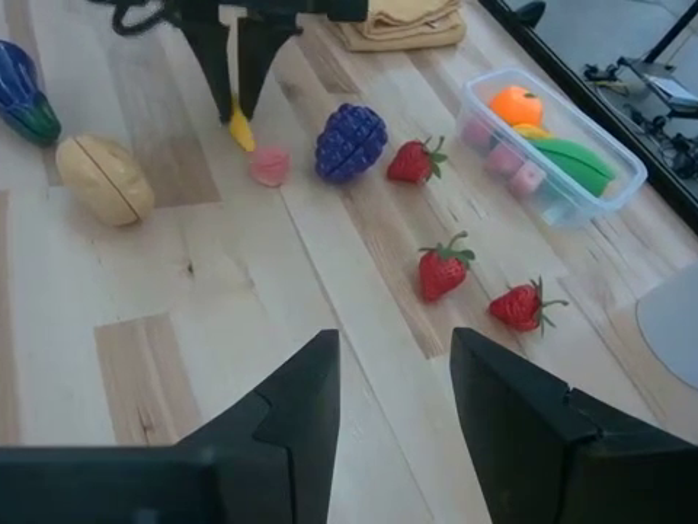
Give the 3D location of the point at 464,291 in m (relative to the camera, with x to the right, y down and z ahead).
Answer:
(0.085, 0.022, 0.347)

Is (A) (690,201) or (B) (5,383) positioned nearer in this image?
(B) (5,383)

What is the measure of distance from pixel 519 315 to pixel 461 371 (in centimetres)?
24.9

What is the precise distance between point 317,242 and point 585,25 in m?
4.003

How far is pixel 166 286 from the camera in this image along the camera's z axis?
27.1cm

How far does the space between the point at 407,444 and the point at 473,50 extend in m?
0.517

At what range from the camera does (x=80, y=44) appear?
367 millimetres

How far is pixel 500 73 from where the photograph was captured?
458 millimetres

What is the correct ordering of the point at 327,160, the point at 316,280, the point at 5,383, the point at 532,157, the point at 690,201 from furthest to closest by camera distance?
the point at 690,201, the point at 532,157, the point at 327,160, the point at 316,280, the point at 5,383

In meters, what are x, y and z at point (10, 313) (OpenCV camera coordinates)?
(-0.168, 0.026, 0.234)

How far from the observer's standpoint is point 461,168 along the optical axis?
0.438 m

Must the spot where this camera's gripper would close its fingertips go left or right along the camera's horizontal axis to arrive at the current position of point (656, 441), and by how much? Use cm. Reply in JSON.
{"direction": "right", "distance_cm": 2.7}

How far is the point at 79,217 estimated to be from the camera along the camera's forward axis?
0.278 m

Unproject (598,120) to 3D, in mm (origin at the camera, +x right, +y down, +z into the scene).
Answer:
(312, -177, 588)

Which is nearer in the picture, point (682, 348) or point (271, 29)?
point (271, 29)

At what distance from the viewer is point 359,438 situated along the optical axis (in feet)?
0.839

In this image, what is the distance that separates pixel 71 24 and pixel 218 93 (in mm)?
155

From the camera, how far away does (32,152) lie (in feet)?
0.964

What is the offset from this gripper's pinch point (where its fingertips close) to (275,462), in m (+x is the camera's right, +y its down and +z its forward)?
(-0.019, 0.003, -0.057)

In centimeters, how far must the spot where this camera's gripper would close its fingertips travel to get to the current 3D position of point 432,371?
19.8

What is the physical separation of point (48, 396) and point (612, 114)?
2.090 feet

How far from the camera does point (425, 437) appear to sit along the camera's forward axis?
0.881 feet

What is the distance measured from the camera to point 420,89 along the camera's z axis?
1.634ft

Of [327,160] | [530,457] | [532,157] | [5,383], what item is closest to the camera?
[530,457]

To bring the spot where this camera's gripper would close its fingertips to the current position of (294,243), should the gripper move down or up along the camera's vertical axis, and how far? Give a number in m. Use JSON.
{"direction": "up", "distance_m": 0.032}

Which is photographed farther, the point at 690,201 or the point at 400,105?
the point at 690,201

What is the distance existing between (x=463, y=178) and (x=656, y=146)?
288.7cm
